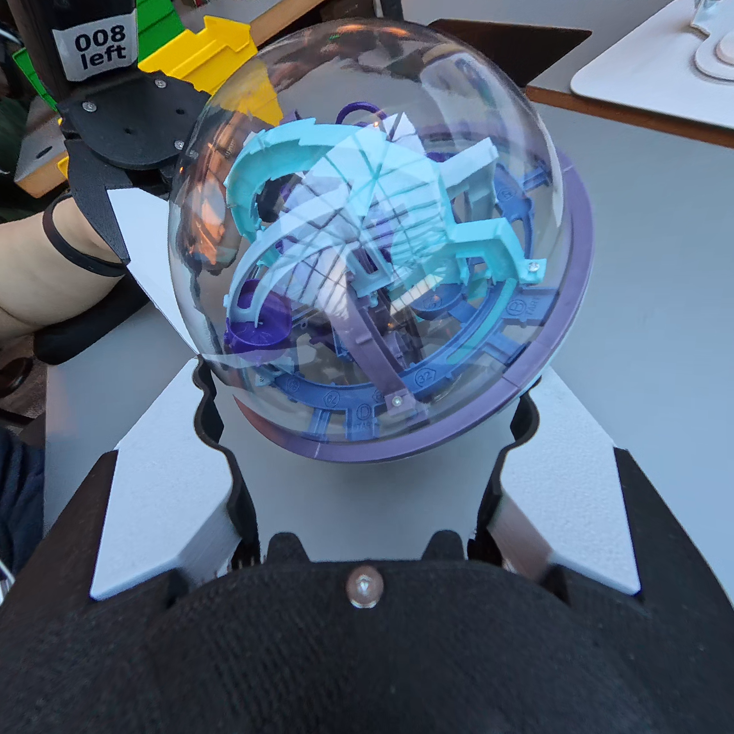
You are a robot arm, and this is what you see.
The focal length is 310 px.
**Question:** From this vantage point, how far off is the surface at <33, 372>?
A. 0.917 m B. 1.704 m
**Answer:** B

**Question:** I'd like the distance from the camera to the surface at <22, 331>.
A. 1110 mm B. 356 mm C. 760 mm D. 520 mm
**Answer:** B

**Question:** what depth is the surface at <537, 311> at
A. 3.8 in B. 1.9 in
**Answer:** A

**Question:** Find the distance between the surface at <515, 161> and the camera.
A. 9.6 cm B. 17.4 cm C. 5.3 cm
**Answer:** A

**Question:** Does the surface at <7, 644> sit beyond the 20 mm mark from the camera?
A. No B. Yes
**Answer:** B

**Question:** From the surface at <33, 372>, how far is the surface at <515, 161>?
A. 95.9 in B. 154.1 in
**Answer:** A

